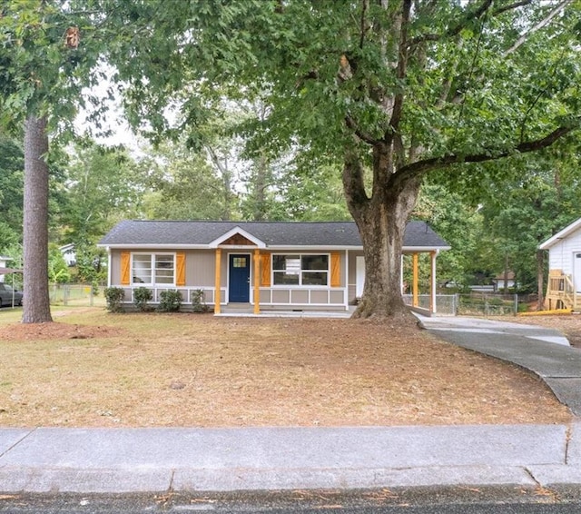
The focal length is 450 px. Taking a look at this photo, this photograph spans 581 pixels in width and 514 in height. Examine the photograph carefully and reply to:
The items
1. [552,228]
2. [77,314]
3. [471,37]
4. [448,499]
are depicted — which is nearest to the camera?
[448,499]

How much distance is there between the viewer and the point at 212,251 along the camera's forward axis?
17.7 m

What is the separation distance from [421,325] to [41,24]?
9.79 meters

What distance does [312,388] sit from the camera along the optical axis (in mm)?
5691

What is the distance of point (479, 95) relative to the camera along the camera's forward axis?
357 inches

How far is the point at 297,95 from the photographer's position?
29.0 ft

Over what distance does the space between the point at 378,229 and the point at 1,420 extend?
888cm

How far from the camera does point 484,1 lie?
6945 mm

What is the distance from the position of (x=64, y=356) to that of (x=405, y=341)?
642 centimetres

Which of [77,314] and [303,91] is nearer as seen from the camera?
[303,91]

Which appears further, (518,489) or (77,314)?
(77,314)

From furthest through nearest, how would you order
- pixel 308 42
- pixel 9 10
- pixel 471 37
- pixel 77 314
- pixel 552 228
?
pixel 552 228 > pixel 77 314 > pixel 471 37 > pixel 308 42 > pixel 9 10

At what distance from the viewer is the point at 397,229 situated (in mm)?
11523

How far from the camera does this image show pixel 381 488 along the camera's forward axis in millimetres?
3254

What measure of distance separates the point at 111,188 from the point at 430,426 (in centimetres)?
3850

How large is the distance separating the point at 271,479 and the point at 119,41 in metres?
4.85

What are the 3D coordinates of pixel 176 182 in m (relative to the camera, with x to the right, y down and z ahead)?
(-7.68, -5.05, 30.41)

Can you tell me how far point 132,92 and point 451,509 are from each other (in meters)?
7.28

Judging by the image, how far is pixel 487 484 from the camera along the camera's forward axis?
130 inches

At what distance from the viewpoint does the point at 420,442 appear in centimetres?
395

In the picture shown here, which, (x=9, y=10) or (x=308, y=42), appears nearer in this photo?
(x=9, y=10)

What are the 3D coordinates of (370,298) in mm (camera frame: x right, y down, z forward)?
(2080, 1069, 11680)

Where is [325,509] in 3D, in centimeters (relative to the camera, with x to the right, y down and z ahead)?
(23, 166, 298)
